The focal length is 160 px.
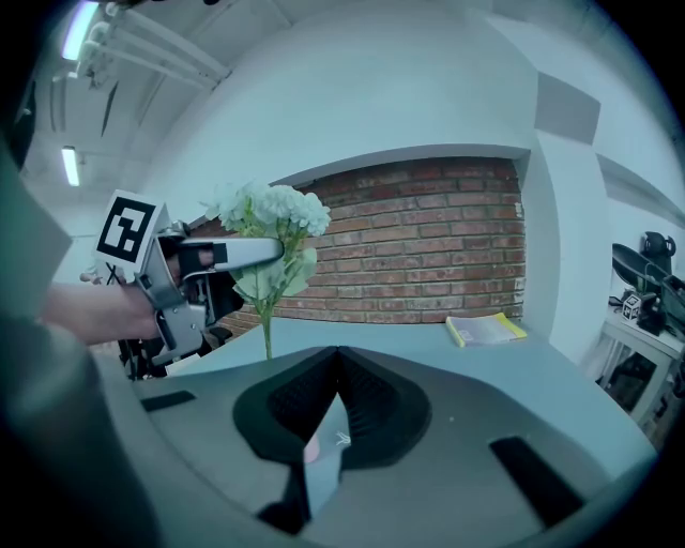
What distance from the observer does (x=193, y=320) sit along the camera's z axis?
0.121 meters

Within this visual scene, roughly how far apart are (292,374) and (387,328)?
0.642 meters

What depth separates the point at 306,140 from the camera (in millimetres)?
553

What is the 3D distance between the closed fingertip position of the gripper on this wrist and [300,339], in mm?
574

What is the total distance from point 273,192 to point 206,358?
2.226 ft

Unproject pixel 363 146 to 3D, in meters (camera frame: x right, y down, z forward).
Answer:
(0.081, -0.435, 0.488)

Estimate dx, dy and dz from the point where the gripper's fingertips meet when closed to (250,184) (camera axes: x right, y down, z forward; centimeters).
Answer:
(-8.9, -14.4, 4.3)

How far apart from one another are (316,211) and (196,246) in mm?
124

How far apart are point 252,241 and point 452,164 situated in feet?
2.479

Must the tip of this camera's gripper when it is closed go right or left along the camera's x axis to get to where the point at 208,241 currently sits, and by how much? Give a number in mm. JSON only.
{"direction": "left", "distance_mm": 112}

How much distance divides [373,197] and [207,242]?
2.080 feet

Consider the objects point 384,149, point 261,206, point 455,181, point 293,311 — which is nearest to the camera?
point 261,206

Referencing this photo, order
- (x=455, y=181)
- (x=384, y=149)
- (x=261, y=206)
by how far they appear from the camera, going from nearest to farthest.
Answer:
1. (x=261, y=206)
2. (x=384, y=149)
3. (x=455, y=181)

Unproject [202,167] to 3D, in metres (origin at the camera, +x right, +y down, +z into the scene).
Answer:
(-0.967, -0.716, 0.818)

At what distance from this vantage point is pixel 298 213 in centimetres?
16.2

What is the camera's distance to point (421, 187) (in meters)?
0.565

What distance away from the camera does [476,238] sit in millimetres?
516

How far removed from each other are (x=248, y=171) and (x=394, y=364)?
931 mm

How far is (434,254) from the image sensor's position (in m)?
0.582

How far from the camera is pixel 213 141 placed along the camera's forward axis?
76.5cm

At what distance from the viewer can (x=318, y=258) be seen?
74.6 centimetres

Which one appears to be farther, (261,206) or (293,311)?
(293,311)

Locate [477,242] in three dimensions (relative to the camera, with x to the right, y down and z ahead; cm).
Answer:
(53.7, -10.4, 51.7)

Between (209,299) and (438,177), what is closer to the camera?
(209,299)

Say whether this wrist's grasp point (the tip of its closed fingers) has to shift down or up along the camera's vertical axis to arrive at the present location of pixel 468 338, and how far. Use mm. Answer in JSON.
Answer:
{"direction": "down", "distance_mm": 173}

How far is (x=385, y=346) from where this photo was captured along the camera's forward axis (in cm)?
50.8

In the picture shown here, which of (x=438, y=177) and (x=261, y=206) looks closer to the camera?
(x=261, y=206)
